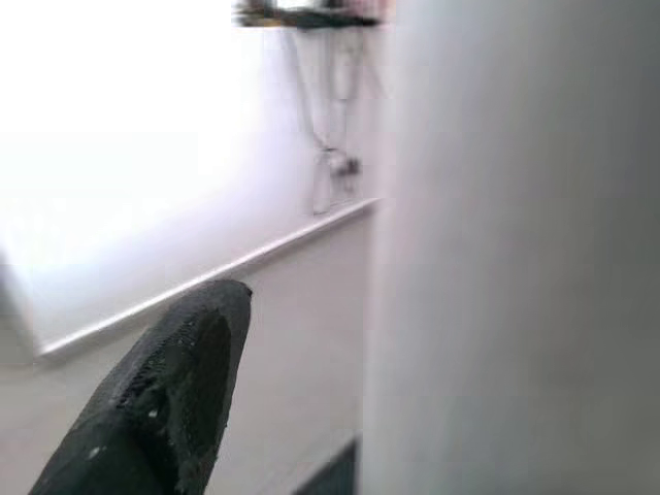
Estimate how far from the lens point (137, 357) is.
7.0 cm or so.
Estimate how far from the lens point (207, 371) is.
7.6 cm or so.
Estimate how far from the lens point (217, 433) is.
7.9 cm or so.
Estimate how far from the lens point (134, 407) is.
6.3 cm or so.
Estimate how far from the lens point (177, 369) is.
6.9 cm or so.
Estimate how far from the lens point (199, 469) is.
7.1 cm or so.
